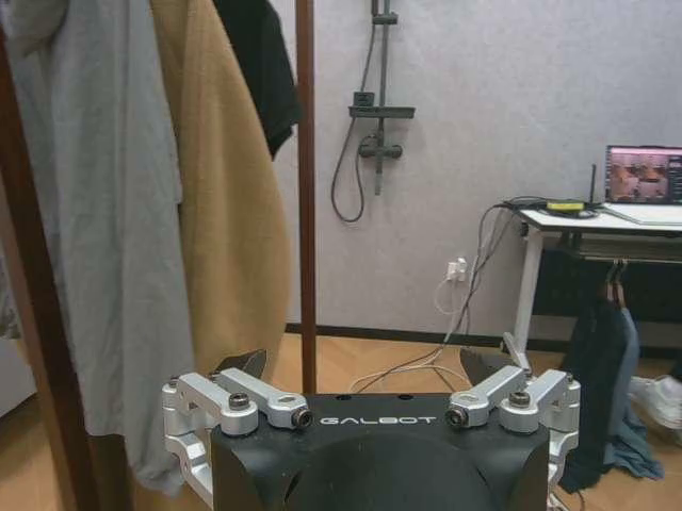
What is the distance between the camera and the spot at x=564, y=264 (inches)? 69.1 inches
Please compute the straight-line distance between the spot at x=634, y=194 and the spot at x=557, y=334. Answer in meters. 0.765 meters
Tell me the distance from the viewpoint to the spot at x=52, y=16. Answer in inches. 18.2 inches
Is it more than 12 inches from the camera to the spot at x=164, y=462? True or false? true
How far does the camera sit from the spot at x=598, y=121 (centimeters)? 176.6 centimeters
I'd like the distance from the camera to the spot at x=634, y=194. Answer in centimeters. 163.0 centimeters
